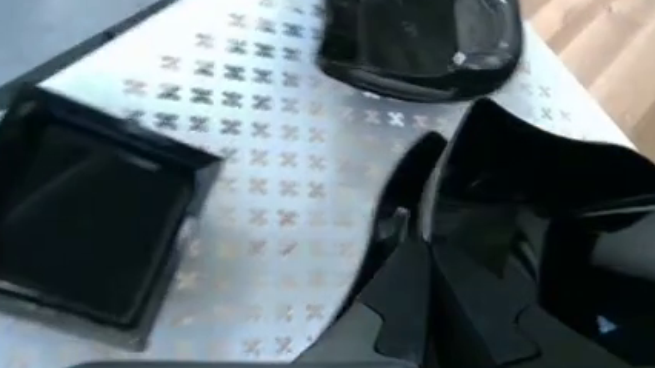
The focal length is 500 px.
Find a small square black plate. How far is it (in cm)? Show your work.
Pixel: (53, 240)
Endpoints: (20, 314), (101, 113)
Size in the image = √((101 - 20)² + (314 - 113)²) = 217 px
Physical size ≈ 6.2 cm
Depth = focal length · physical size / size in the image = 500 · 6.2 / 217 = 14.3 cm
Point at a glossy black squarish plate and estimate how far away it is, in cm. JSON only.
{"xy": [422, 42], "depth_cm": 19.3}
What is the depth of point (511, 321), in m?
0.069
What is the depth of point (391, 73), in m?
0.186
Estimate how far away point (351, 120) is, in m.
0.204
